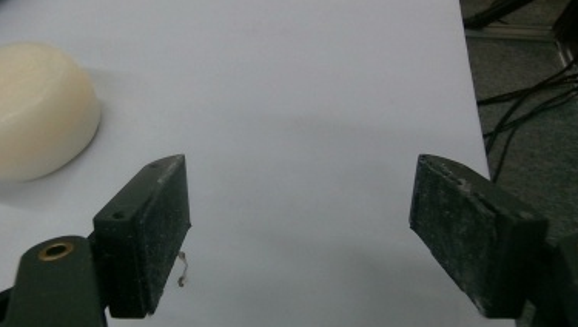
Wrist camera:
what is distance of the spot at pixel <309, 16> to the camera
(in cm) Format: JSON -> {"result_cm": 20.4}
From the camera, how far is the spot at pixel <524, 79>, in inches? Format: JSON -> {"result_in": 49.5}
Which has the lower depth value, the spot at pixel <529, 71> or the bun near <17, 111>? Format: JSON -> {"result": "bun near <17, 111>"}
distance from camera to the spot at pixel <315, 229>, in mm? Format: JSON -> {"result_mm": 128}
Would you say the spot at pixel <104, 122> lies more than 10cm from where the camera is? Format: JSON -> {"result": true}
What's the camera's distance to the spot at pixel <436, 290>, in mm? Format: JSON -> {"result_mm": 114}
